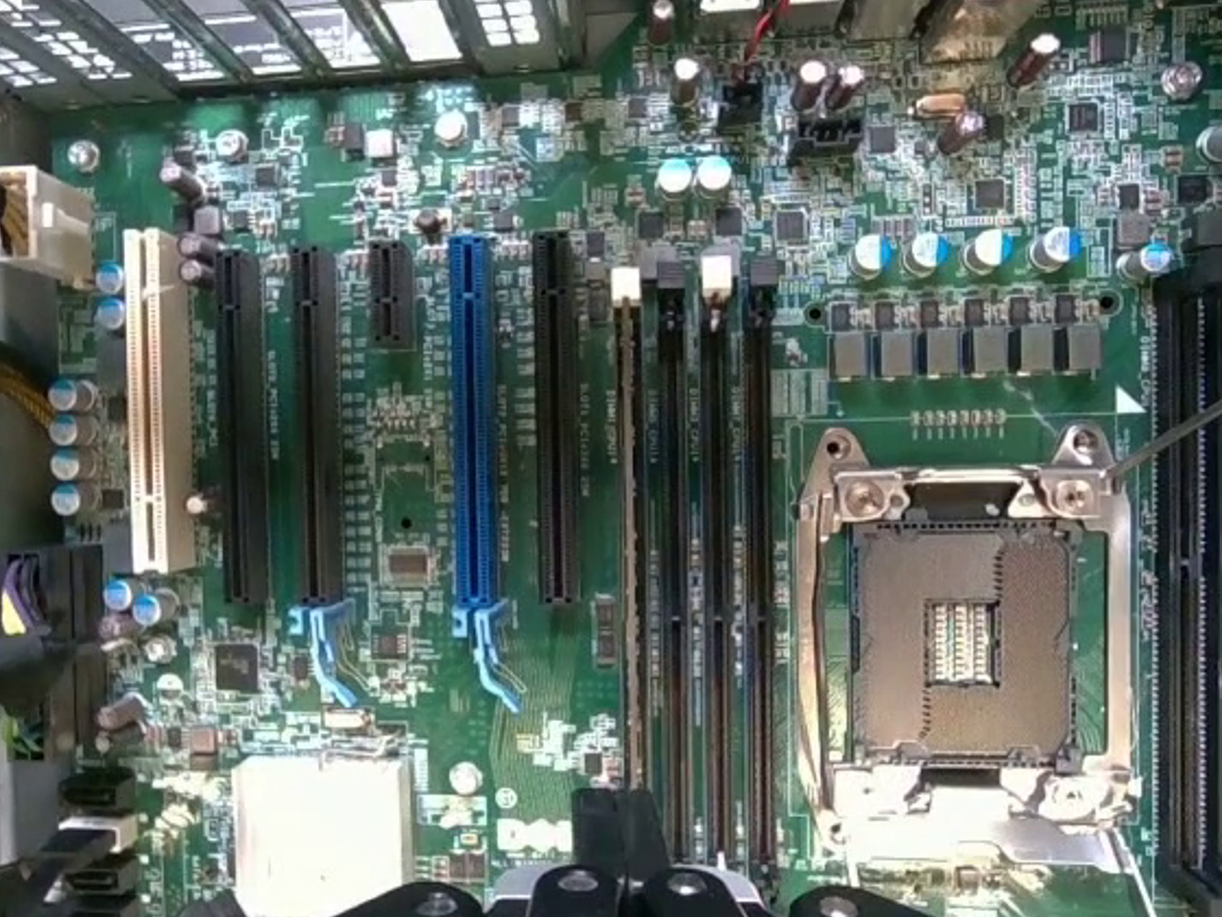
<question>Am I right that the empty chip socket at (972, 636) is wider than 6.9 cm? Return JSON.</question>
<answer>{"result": false}</answer>
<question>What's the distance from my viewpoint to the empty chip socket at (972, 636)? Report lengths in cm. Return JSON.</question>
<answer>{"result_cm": 20.5}</answer>
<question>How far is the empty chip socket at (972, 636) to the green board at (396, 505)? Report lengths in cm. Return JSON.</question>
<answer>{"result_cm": 14.5}</answer>
